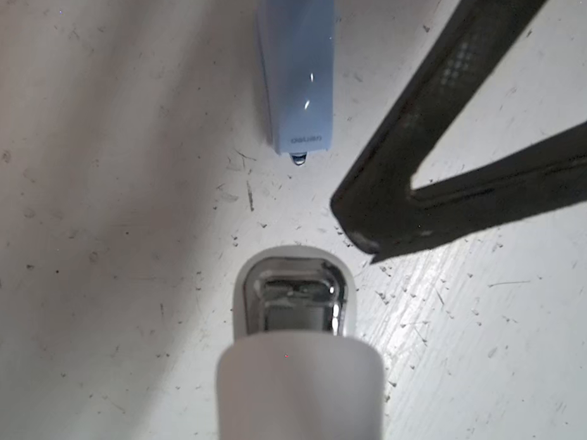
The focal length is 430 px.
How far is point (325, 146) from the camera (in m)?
0.160
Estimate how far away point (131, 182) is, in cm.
17.3
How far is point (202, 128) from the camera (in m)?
0.174
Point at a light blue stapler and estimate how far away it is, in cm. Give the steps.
Pixel: (297, 62)
Edges: (261, 62), (333, 62)
Span in pixels = 333 - 261 = 72 px
Real span ~ 2.5 cm
Distance = focal length * real span / span in pixels = 430 * 2.5 / 72 = 14.9 cm
